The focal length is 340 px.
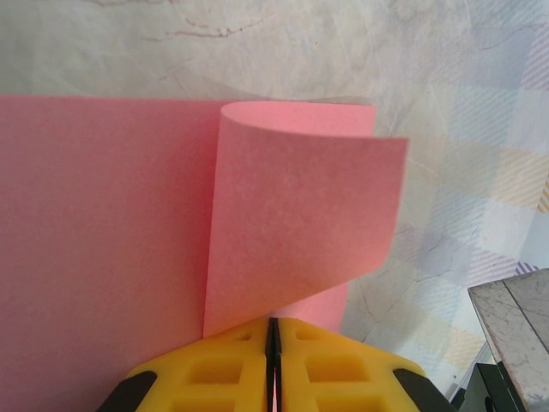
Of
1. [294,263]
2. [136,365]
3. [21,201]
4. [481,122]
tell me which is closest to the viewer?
[21,201]

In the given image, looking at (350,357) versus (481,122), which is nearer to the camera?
(350,357)

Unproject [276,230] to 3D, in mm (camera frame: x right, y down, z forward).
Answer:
(2, 6, 83)

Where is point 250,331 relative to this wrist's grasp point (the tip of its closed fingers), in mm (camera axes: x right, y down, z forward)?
(-5, -6, -13)

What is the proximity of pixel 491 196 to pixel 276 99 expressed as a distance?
0.23 meters

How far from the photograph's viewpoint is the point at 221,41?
59mm

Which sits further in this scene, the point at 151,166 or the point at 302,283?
the point at 302,283

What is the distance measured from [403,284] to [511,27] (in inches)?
5.48

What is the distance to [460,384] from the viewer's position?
0.42 meters

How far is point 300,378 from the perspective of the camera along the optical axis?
61 millimetres

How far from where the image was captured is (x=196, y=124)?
0.06 m

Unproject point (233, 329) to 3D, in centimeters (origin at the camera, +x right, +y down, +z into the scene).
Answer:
(-0.9, 2.9, 8.1)

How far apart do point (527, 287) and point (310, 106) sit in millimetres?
75

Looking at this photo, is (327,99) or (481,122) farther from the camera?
(481,122)

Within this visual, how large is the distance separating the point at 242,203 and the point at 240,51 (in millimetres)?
30

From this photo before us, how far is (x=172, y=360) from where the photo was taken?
0.07 metres

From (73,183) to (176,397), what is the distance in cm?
3.9

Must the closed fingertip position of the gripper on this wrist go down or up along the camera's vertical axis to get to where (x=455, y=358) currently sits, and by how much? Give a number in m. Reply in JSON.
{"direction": "down", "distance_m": 0.117}

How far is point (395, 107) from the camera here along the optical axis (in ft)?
0.36

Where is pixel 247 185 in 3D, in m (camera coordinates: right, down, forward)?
(-0.005, -0.005, 0.072)

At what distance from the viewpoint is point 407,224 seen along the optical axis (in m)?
0.14

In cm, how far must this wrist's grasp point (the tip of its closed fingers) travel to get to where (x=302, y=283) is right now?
1.6

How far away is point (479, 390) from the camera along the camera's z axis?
13.3cm

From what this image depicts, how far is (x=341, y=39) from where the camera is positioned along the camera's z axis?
0.08 meters

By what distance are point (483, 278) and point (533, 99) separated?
0.16 metres

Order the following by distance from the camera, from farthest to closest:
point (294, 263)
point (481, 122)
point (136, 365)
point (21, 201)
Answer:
point (481, 122) → point (294, 263) → point (136, 365) → point (21, 201)

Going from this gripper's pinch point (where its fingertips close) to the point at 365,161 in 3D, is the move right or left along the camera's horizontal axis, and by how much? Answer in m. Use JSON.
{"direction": "right", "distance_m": 0.028}
